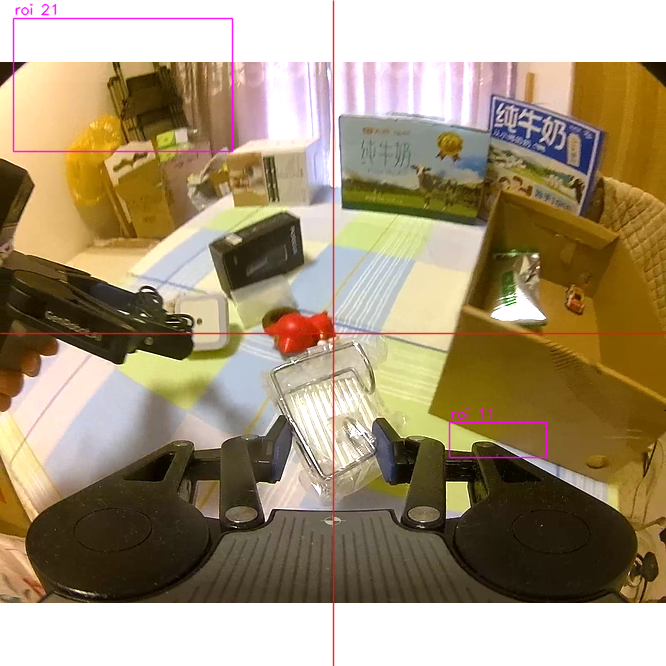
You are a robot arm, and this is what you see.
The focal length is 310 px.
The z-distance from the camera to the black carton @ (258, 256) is 397 millimetres.
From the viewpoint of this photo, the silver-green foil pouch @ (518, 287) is 345 millimetres away.
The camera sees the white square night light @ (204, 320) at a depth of 333 millimetres.
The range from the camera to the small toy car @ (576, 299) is 369 millimetres.
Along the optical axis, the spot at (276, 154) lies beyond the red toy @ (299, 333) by 214 millimetres.
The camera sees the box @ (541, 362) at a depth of 177 millimetres.
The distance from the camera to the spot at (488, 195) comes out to 522 millimetres.
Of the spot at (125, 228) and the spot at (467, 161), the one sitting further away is the spot at (125, 228).
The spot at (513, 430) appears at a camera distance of 233 millimetres.
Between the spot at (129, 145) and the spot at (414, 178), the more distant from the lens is the spot at (129, 145).
